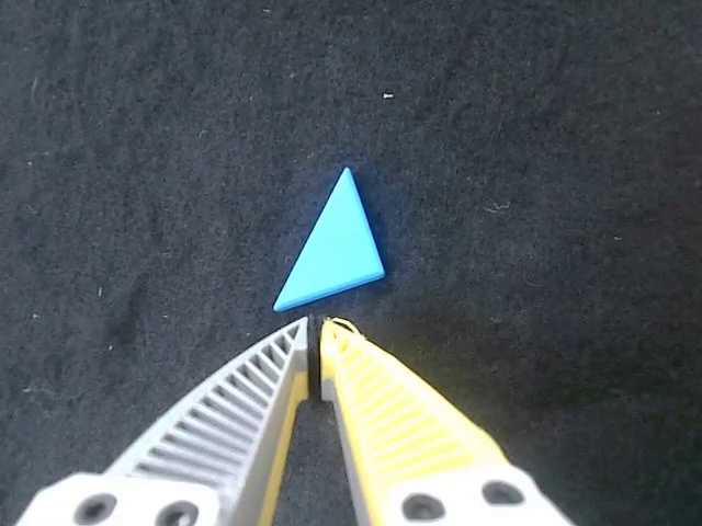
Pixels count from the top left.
Measured from the camera, the light blue triangle located at (335, 247) is 0.140 metres away.
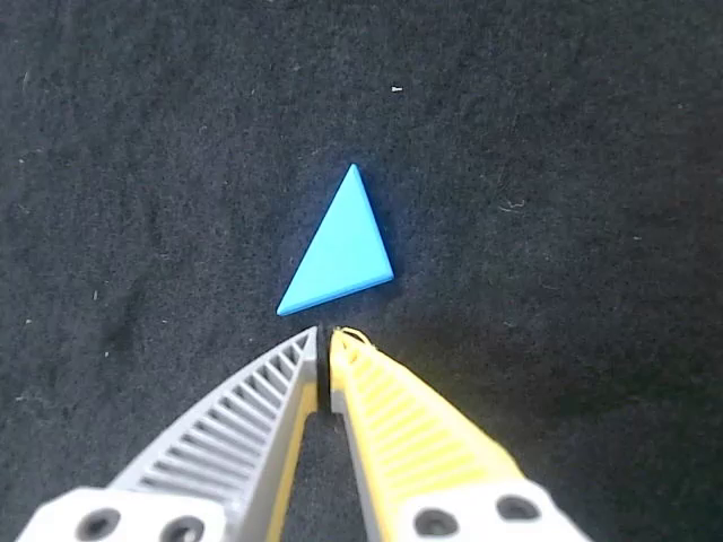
Measured from the camera, the blue triangle located at (340, 250) is 0.141 metres away.
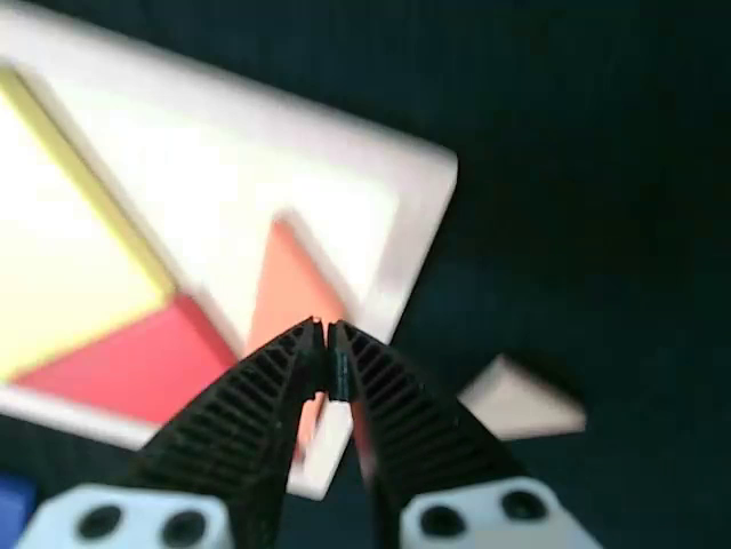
Measured from the camera, the pale triangle located at (519, 400) is 0.158 metres away.
